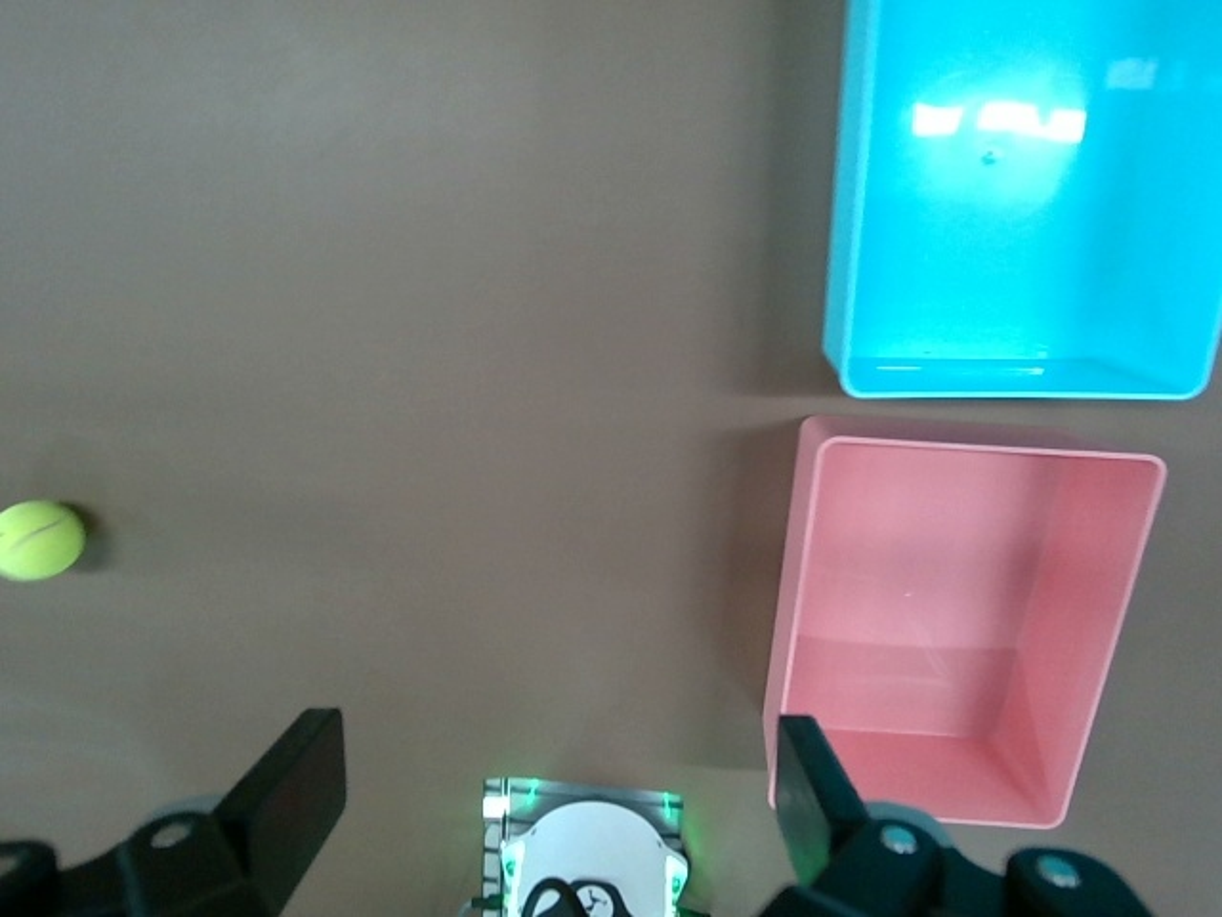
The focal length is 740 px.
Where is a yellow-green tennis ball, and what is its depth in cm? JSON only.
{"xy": [41, 530], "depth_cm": 60.6}
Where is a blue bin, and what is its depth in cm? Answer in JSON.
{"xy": [1028, 214], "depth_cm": 55.3}
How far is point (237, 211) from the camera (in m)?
0.57
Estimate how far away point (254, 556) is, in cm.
66.0
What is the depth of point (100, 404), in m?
0.62
